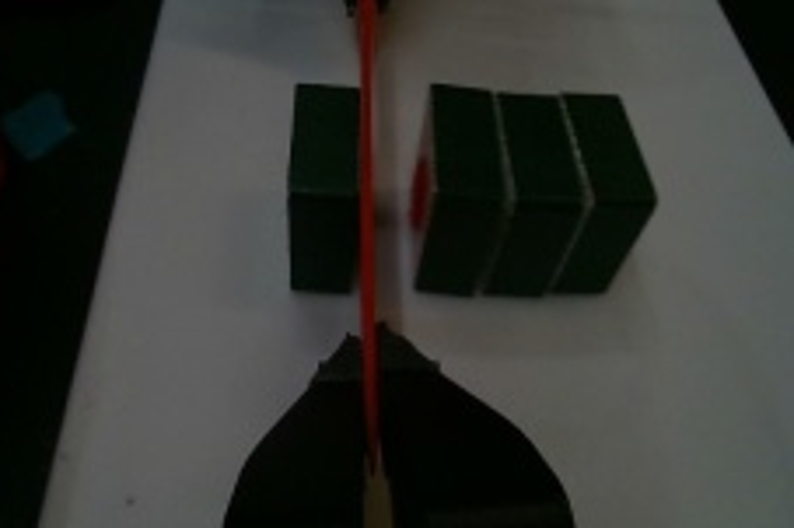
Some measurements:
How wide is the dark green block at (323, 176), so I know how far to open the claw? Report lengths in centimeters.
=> 1.8 cm.
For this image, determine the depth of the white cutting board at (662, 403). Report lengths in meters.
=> 0.157 m.
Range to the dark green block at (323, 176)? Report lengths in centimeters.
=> 14.0 cm.
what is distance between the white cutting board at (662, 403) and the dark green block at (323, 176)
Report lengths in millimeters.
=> 111 mm.
